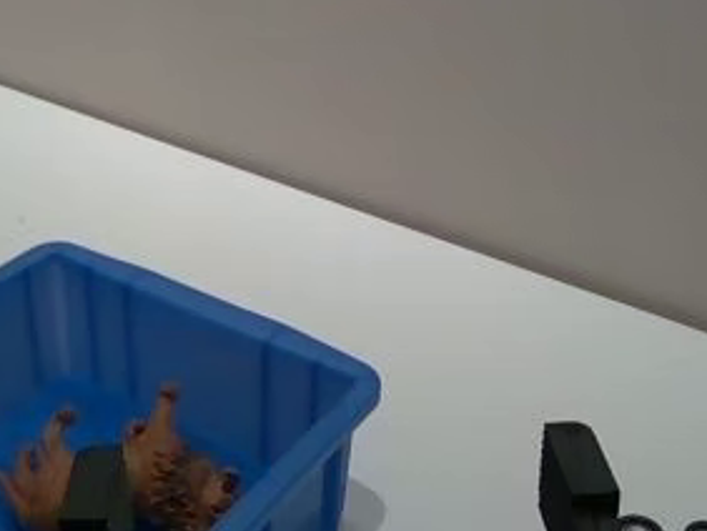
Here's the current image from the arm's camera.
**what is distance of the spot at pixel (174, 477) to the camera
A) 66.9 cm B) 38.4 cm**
B

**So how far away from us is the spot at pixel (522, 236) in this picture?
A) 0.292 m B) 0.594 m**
B

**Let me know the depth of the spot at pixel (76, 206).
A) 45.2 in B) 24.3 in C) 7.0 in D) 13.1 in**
B

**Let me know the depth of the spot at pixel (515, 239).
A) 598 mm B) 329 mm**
A

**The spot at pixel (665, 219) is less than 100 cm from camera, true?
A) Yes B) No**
A

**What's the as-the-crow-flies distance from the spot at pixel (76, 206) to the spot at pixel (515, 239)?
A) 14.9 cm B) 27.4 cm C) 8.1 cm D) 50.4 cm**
B

